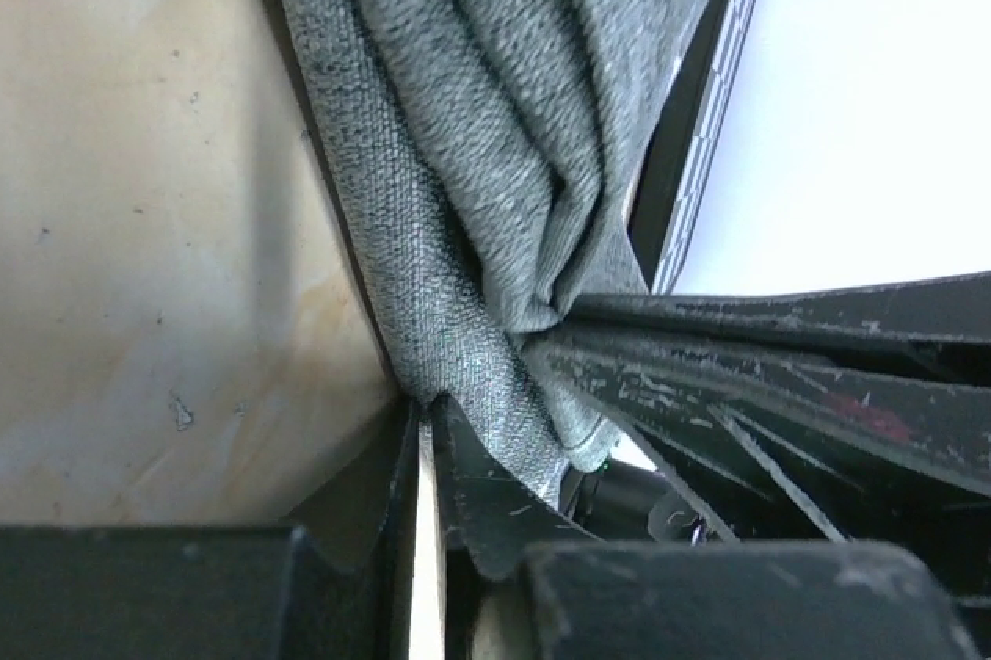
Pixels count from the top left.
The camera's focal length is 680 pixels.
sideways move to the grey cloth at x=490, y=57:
right: 0.9 centimetres
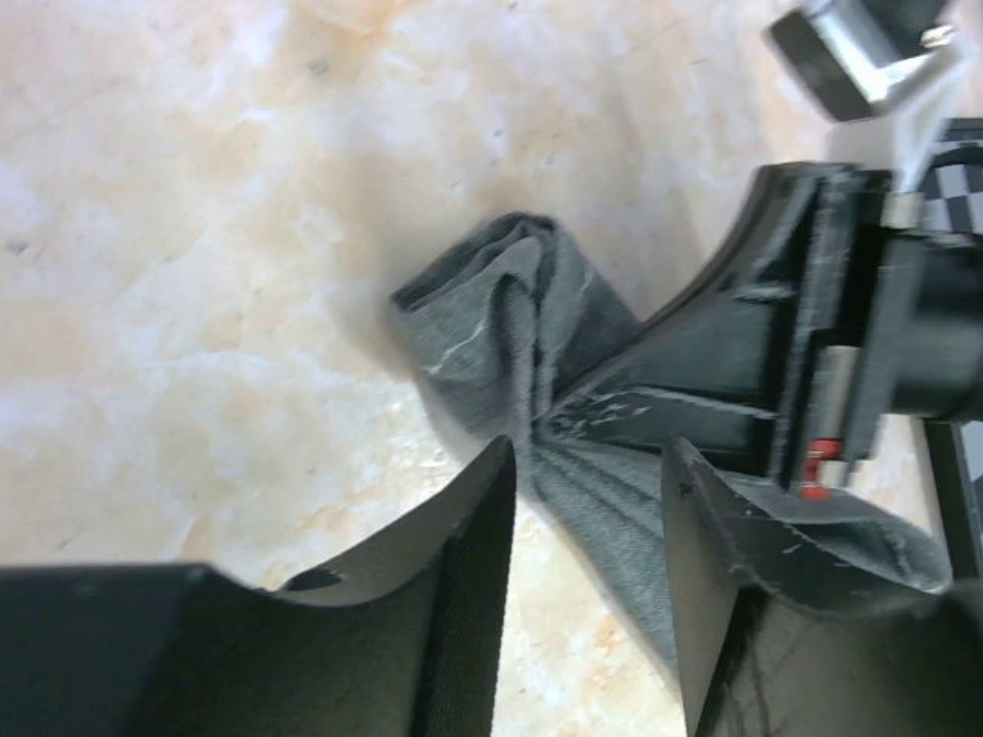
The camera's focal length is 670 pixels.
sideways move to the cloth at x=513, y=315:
left: 2.5 centimetres
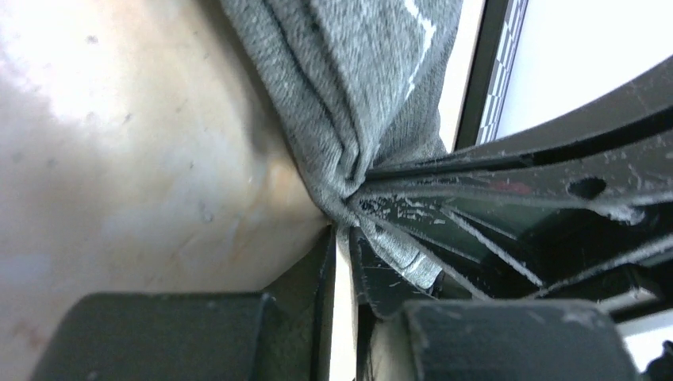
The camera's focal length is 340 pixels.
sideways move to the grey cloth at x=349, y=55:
right: 0.2 centimetres
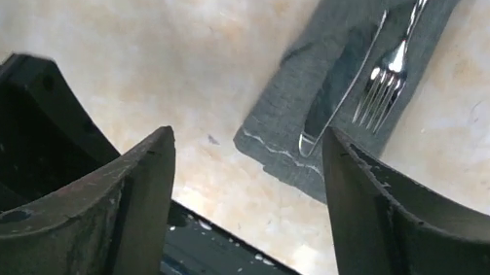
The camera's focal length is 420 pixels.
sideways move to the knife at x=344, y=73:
right: 6.1 centimetres
